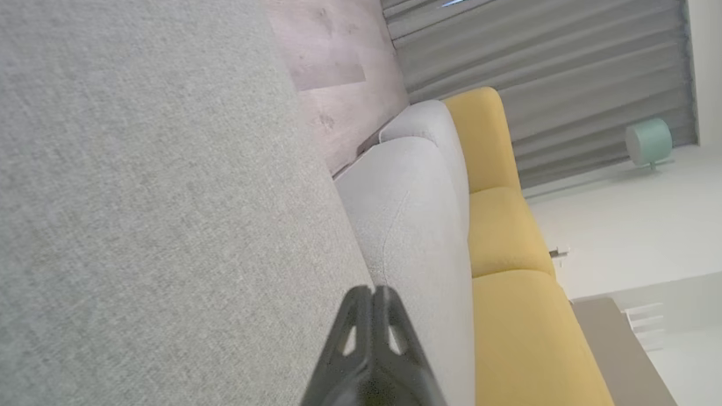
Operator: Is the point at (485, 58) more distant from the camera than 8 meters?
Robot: no
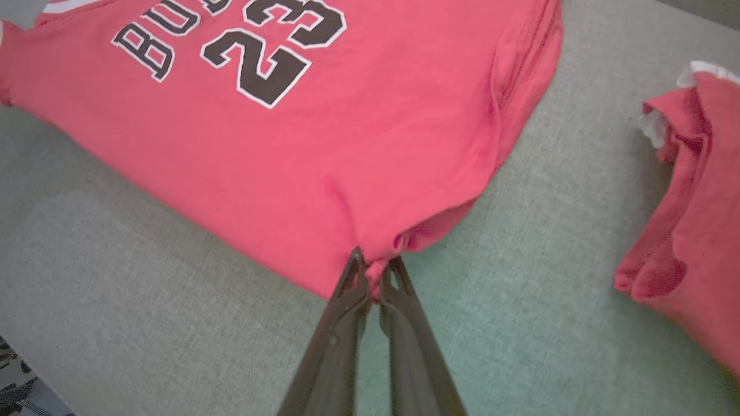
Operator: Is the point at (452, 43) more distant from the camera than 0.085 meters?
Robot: yes
